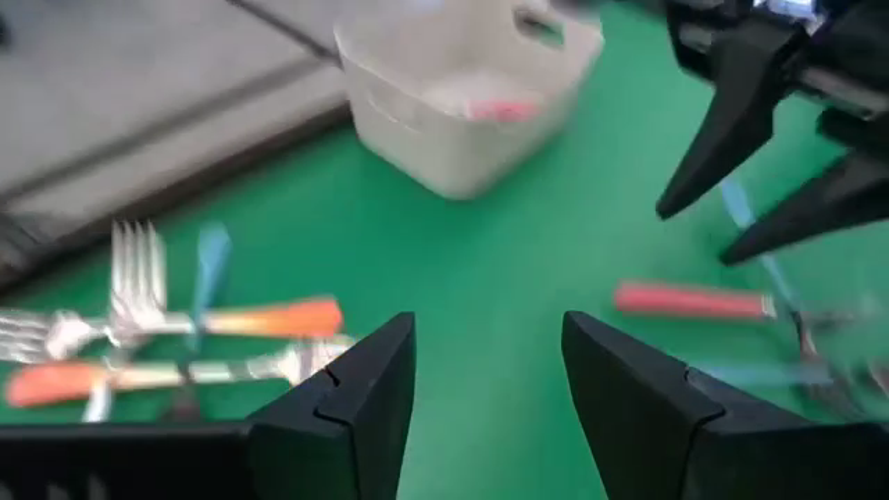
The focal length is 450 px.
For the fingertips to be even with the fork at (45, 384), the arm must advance 9.4 cm.
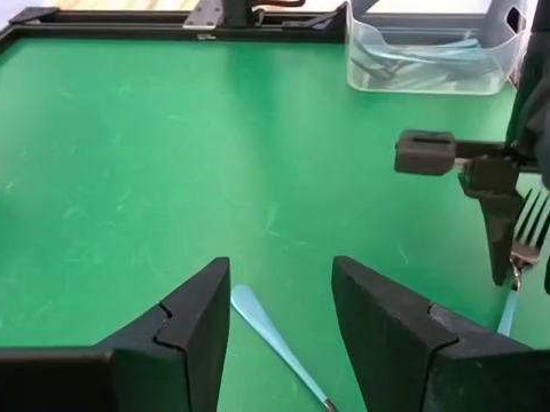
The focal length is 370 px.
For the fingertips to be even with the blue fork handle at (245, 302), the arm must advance 13.5 cm.
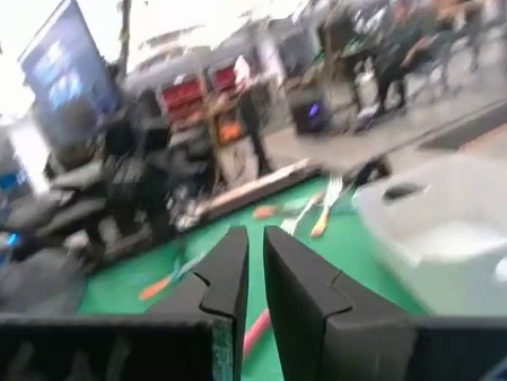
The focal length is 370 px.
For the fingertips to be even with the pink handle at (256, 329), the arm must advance 20.7 cm.
